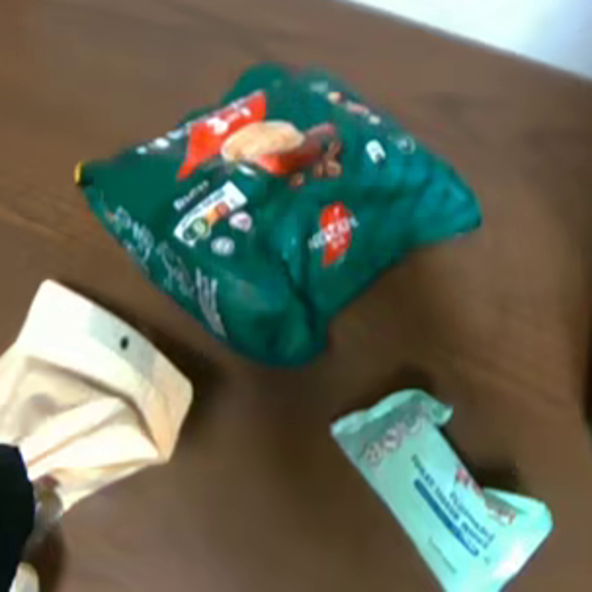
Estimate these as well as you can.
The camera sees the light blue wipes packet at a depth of 33.6 cm.
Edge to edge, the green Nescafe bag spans 18.7 cm.
